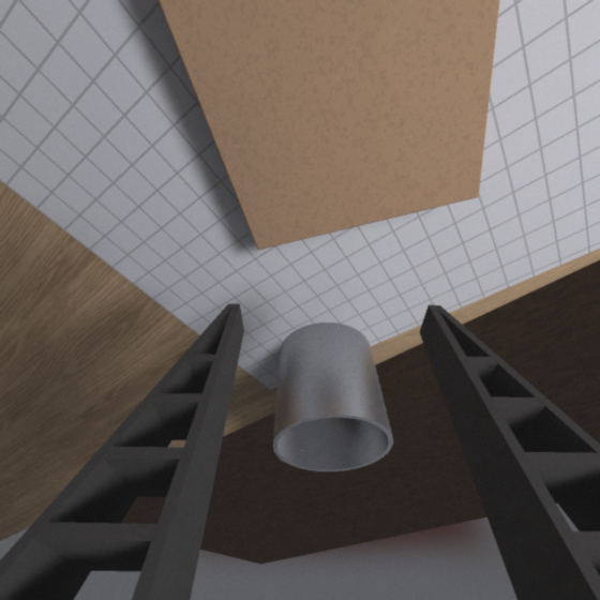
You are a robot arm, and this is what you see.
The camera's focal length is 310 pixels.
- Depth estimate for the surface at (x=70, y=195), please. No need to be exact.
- 187 millimetres
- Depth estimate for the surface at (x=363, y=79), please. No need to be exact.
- 130 millimetres
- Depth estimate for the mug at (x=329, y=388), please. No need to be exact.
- 206 millimetres
